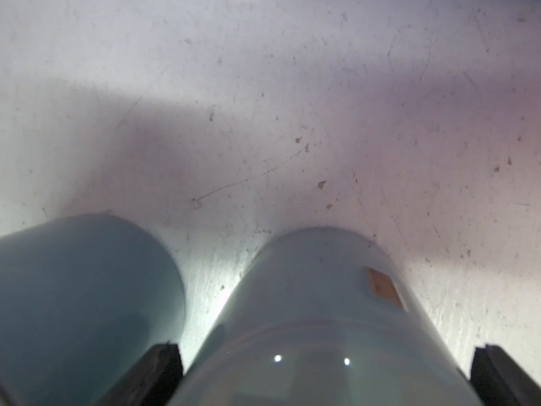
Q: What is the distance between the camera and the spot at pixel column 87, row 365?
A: 0.111 metres
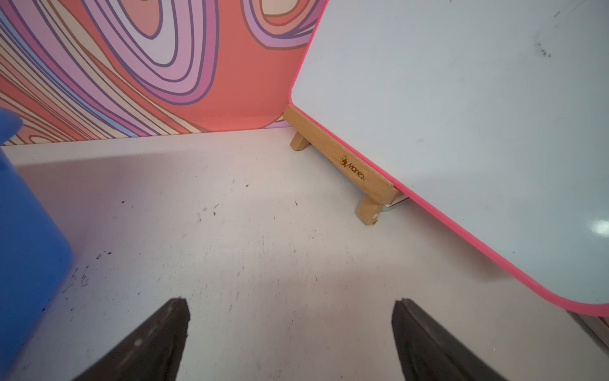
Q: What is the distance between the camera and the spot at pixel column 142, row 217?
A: 0.245 metres
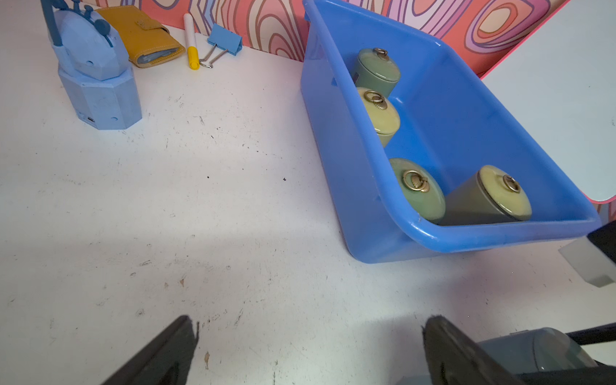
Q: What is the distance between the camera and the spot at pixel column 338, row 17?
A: 0.393 metres
